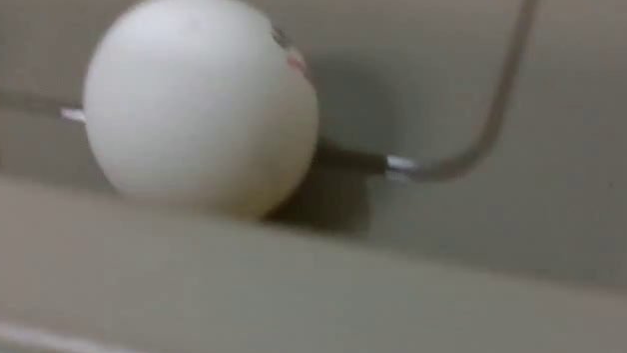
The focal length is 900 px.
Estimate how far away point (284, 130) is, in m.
0.149
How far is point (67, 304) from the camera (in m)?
0.070
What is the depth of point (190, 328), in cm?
6.7
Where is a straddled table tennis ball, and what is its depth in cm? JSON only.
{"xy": [200, 98], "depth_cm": 14.0}
